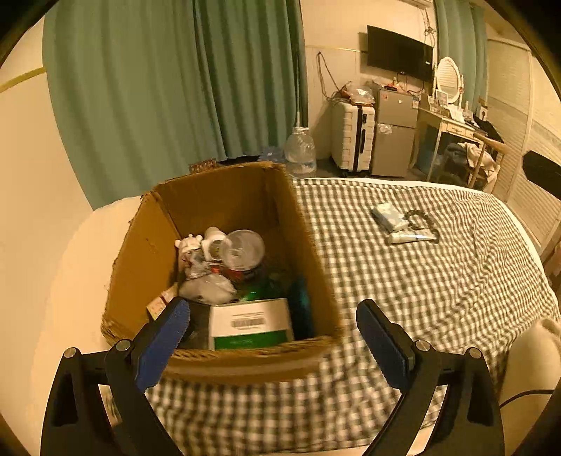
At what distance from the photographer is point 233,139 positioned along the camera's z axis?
6.337 ft

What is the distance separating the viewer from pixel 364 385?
21.2cm

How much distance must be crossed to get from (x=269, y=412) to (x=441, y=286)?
347 millimetres

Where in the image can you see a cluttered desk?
(456, 129)

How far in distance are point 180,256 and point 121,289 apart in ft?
0.462

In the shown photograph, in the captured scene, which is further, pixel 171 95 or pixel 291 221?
pixel 171 95

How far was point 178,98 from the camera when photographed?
46.19 inches

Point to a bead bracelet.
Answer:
(419, 219)

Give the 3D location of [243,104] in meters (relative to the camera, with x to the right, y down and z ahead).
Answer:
(-0.259, -1.244, 1.694)

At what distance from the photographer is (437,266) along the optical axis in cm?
32.2

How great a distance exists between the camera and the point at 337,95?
1497mm

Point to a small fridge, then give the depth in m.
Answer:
(394, 133), 1.388 m

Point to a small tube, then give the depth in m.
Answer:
(410, 238), 0.367 m

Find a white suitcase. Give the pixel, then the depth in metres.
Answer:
(352, 140), 1.470 metres

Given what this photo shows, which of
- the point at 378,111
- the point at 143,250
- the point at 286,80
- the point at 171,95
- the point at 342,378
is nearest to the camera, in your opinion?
the point at 342,378

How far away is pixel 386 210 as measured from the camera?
40.8cm

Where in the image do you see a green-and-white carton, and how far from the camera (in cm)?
(251,324), 22.2 cm

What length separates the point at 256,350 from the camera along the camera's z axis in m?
0.150

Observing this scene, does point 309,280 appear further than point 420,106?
No

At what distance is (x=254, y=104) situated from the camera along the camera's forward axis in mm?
1694

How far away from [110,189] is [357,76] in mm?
2009

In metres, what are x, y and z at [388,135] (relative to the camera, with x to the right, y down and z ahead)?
(0.947, -0.840, 1.408)

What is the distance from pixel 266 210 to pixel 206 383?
0.293m
